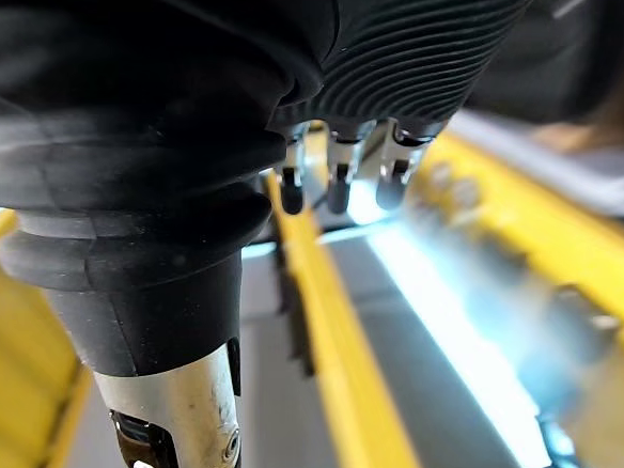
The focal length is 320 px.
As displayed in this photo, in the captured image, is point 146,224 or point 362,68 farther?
point 362,68

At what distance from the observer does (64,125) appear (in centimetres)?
4.6

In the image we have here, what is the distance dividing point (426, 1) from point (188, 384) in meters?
0.103

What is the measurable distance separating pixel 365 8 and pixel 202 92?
37 mm

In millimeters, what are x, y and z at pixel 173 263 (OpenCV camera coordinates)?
(-26, 6, 59)

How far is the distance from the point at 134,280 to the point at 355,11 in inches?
2.61

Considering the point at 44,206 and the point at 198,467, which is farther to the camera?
the point at 198,467

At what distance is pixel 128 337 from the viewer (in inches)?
2.65

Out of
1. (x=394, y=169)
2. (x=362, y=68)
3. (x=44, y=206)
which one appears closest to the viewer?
(x=44, y=206)

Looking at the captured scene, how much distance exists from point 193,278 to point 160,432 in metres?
0.048

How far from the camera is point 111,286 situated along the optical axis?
5.8 centimetres

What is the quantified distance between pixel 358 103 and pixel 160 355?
85mm

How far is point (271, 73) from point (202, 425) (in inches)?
3.60

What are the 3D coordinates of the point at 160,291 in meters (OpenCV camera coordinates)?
(-0.031, 0.012, 0.065)

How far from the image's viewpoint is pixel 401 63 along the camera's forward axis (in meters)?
0.083

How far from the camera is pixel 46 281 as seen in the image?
0.184 feet

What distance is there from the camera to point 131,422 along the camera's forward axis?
3.10 inches

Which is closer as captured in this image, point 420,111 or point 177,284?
point 177,284

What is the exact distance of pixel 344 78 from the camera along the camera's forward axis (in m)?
0.086

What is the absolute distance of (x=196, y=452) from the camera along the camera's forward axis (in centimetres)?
8.9

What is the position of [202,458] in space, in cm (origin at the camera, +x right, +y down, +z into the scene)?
(-3.2, 6.6, 9.1)

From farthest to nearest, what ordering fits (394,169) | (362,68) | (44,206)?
(394,169), (362,68), (44,206)

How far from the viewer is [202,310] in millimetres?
73
